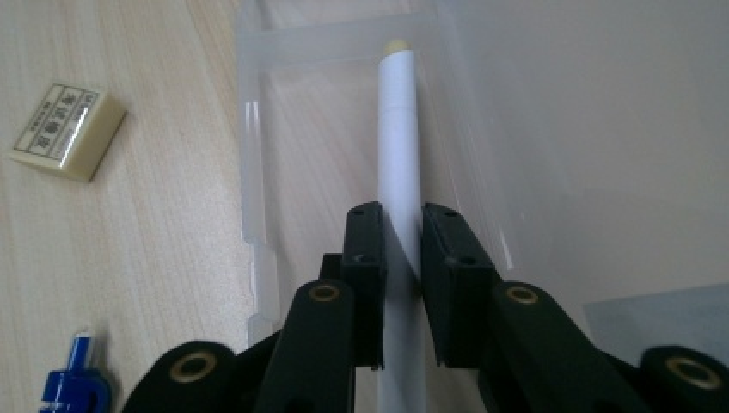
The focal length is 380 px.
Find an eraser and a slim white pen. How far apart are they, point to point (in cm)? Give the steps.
Eraser: pixel (62, 145), depth: about 12.5 cm
Slim white pen: pixel (401, 379), depth: about 8.3 cm
Offset across the image: about 12.5 cm
Depth offset = 12.5 - 8.3 = 4.2 cm
Total distance = sqrt(offset across the image^2 + depth offset^2) = sqrt(12.5^2 + 4.2^2) = 13.2 cm
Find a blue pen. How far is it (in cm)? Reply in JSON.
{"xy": [76, 391], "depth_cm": 10.4}
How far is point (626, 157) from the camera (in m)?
0.137
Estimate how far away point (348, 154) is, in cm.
13.8
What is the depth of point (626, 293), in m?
0.121
